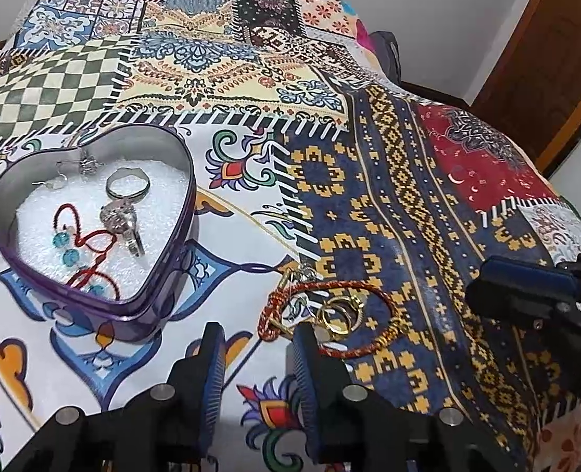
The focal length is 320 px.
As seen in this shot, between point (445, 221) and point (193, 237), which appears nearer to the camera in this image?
point (193, 237)

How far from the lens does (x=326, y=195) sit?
19.8 cm

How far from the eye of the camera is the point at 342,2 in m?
0.619

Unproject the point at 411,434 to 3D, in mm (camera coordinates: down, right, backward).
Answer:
(47, 31, -63)

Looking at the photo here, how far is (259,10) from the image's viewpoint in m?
0.502

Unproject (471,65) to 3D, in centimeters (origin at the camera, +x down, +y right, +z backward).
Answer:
(-110.9, 119.7, -162.1)

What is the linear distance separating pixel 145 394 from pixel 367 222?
0.157 metres

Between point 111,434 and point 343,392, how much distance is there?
0.061m

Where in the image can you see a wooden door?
(572, 37)

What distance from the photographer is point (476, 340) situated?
6.42 inches

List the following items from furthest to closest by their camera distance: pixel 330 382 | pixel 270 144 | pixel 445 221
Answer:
pixel 445 221 > pixel 270 144 > pixel 330 382

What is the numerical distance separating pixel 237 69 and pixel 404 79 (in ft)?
6.012

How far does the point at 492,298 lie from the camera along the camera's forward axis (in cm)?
11.6

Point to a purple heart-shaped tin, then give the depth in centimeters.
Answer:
(155,276), 10.2 centimeters

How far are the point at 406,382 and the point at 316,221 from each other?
0.099 m

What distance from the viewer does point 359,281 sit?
0.165 meters

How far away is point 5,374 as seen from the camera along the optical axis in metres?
0.080

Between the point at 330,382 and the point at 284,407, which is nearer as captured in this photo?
the point at 330,382

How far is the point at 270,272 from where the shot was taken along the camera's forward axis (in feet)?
0.496

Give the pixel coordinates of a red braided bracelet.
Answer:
(364, 288)
